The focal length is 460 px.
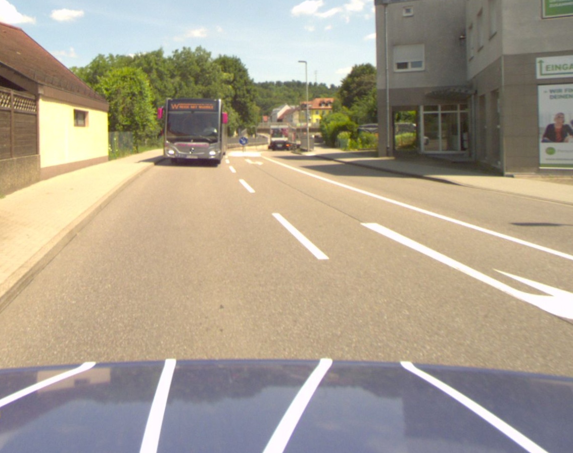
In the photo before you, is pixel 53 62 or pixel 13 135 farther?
pixel 53 62

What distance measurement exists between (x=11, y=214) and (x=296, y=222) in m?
5.13

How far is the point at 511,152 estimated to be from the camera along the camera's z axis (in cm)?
1571

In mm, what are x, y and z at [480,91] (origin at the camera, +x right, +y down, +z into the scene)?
(7529, -5605, 20437)

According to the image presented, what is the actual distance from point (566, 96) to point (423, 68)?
444 inches

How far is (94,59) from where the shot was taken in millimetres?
66627

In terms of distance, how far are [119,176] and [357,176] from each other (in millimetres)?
8831

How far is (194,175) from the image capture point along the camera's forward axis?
16639 millimetres

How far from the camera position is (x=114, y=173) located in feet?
48.9

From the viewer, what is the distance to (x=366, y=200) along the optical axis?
1176 cm

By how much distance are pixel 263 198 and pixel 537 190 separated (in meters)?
7.14

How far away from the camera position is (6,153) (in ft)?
28.6

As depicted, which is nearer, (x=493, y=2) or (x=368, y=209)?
(x=368, y=209)

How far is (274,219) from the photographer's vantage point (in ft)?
29.0

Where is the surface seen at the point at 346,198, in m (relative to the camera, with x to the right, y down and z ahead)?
(1.30, -0.74, 11.97)

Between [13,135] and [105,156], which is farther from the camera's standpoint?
[105,156]

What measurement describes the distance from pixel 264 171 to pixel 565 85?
33.1ft

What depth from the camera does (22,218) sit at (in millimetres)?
7173

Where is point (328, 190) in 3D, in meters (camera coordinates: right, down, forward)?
(1.01, -1.07, 13.62)

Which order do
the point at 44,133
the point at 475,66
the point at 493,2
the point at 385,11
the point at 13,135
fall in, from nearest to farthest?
1. the point at 13,135
2. the point at 44,133
3. the point at 493,2
4. the point at 475,66
5. the point at 385,11

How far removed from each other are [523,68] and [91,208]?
1327 centimetres

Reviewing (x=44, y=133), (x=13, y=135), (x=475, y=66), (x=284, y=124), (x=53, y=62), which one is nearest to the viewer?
(x=13, y=135)

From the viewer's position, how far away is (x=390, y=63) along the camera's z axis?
2560cm
